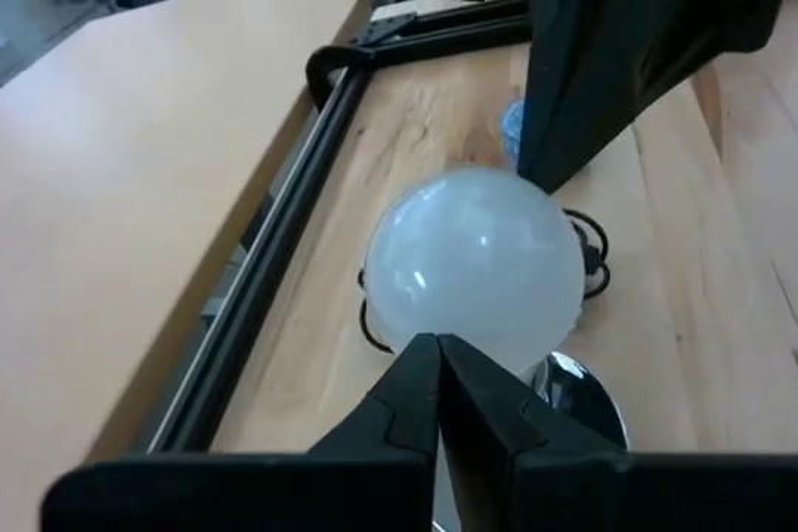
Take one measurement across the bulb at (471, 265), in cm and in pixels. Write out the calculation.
True span ≈ 6.0 cm
Opposite edges: (370, 244), (583, 289)
Span in pixels = √((583 - 370)² + (289 - 244)²) = 218 px
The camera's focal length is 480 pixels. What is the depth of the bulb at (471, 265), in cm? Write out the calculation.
Depth = focal length × true span / span in pixels = 480 × 6.0 / 218 = 13.2 cm
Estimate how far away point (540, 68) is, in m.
0.131
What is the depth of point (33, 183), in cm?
56.3
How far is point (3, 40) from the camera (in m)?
3.549
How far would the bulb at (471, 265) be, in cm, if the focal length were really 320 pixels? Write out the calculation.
Depth = focal length × true span / span in pixels = 320 × 6.0 / 218 = 8.8 cm
